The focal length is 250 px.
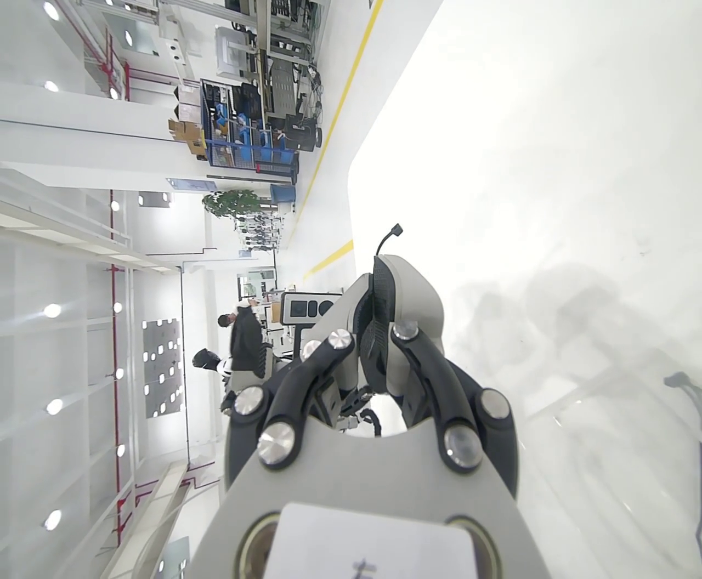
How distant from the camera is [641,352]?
0.136m

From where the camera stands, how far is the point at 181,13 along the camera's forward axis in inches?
137.14

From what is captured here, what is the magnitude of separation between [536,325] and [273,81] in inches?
176.49

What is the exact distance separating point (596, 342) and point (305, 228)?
14.956 feet

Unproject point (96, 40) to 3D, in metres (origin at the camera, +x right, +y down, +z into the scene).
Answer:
(-4.749, -3.959, 4.130)

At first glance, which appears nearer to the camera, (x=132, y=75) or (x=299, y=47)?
(x=299, y=47)

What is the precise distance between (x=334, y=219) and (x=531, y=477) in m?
2.949

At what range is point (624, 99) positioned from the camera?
0.139 meters

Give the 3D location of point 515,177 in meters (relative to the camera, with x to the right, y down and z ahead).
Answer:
(0.118, -0.077, 0.200)

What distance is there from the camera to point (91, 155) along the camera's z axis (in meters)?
3.882

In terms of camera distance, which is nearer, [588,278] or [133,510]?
[588,278]

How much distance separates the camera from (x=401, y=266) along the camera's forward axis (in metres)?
0.112

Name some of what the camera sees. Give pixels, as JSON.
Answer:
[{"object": "thin black zip tie", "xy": [396, 230]}]

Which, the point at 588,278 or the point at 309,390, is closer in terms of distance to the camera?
the point at 309,390

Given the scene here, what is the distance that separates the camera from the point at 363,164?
49.2cm

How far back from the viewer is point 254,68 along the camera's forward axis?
334.5 centimetres

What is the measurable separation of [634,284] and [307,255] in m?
4.422

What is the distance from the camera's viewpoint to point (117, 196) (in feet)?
17.827
